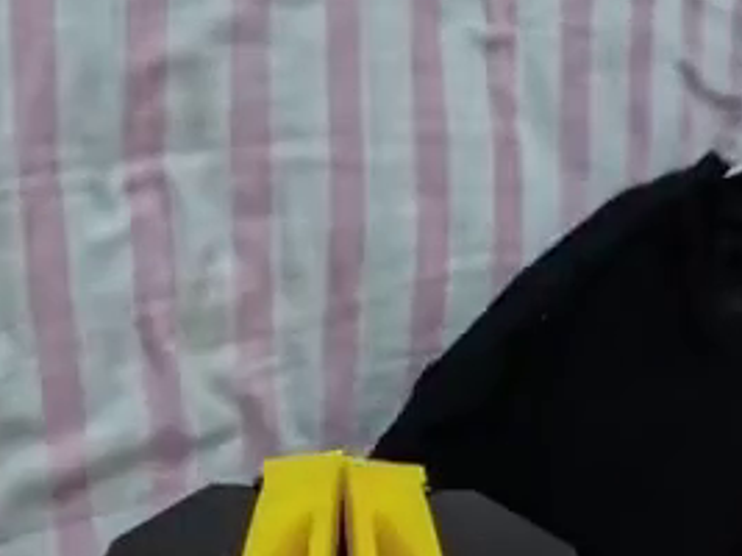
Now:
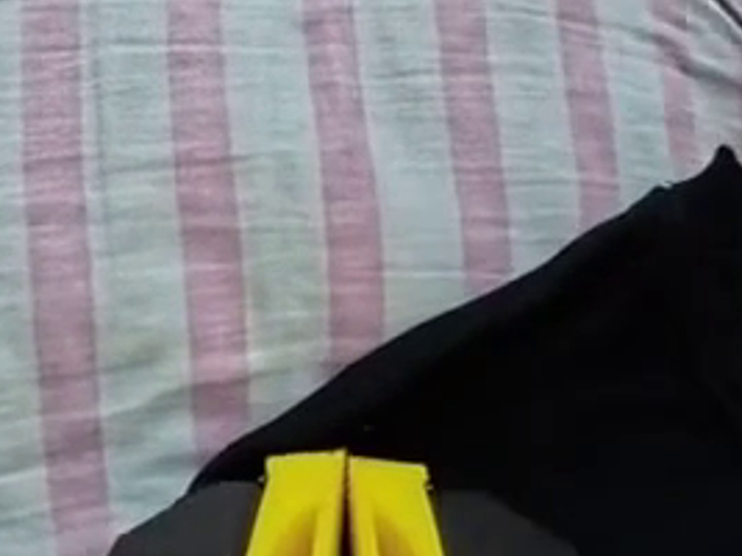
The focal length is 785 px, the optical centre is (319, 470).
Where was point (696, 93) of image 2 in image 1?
[697, 110]
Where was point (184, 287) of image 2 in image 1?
[415, 223]
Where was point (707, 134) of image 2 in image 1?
[700, 141]
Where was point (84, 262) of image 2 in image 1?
[360, 203]
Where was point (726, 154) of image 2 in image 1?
[712, 153]
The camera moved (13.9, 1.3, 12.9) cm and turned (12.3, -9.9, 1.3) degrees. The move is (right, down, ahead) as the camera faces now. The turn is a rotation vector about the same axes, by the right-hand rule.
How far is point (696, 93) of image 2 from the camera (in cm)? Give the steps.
Same point in image 1: (697, 110)
Lens distortion: too large to triangulate
Estimated depth ≈ 25.3 cm
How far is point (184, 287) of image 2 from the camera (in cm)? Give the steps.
Same point in image 1: (415, 223)
Lens distortion: small
Corrected for the turn = (415, 223) rotated by (-12.3, 9.9, -1.3) degrees = (546, 390)
Shift in x = 546 - 184 = 362 px
Pixels from centre = 546 - 319 = 227 px
Depth = (focal length * move right - pixels from centre * move ahead) / shift = (785 * 13.9 - 227 * 12.9) / 362 = (10911.5 - 2928.3) / 362 = 7983.2 / 362 = 22.1 cm
